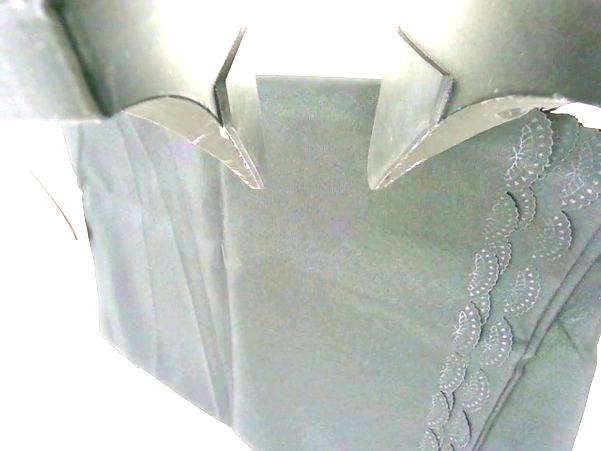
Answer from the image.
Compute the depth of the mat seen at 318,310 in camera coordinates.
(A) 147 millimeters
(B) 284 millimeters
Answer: B
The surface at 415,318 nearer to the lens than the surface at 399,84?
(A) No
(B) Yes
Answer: A
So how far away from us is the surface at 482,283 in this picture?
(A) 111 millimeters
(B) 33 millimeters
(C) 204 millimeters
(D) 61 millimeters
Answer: C
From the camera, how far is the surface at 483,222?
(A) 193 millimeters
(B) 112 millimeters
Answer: A
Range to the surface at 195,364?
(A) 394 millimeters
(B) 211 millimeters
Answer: A
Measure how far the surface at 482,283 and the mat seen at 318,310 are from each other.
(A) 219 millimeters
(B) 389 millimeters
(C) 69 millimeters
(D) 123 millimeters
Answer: D
